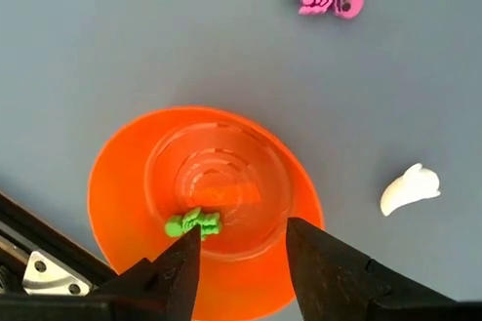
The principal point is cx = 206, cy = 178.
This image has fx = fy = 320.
Prompt: State the position of the white ghost trinket relative to the fingertips of the gripper as x, y, z values in meters, with the camera axes being x right, y down, z forward.
Response: (0.093, -0.014, 0.046)

